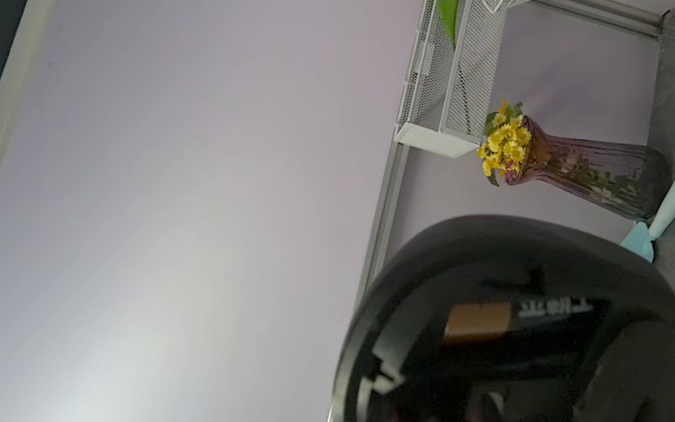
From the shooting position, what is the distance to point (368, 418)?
0.280 feet

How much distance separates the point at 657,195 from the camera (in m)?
0.590

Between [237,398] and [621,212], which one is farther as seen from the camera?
[237,398]

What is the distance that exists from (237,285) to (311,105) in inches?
10.59

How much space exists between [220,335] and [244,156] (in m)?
0.240

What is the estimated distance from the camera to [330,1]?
740 mm

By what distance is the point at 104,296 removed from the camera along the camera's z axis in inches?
29.50

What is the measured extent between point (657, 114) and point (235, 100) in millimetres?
645

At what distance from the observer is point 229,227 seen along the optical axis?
29.15 inches

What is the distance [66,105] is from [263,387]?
18.63 inches

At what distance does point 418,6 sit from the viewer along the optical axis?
2.397ft

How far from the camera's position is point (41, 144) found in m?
0.762

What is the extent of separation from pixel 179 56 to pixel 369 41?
0.287m

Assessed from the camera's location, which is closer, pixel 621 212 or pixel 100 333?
pixel 621 212

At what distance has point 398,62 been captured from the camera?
0.730 m

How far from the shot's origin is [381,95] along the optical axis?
0.731m

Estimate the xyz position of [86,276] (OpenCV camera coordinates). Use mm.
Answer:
(-337, 78, 752)

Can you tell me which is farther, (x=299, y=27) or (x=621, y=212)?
(x=299, y=27)

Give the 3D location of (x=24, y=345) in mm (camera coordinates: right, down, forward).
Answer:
(-408, 161, 754)

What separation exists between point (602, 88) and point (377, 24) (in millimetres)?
387

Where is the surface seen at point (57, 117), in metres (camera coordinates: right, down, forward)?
(-0.392, -0.132, 0.762)
